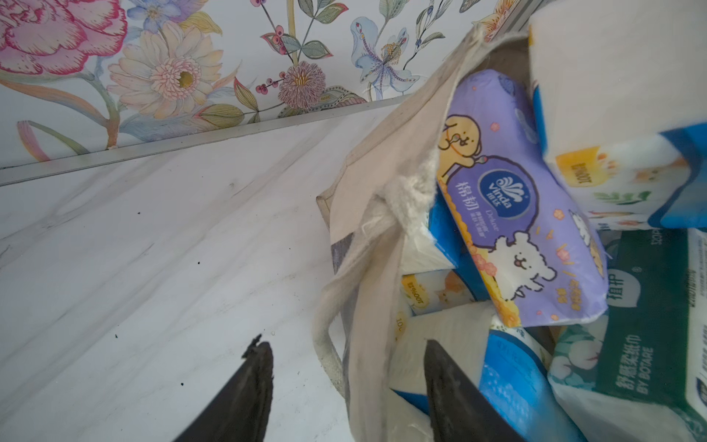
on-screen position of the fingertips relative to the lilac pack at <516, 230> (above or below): Below
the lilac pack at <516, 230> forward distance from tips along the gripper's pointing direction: 52 millimetres
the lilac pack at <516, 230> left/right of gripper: Right
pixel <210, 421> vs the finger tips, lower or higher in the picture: Lower
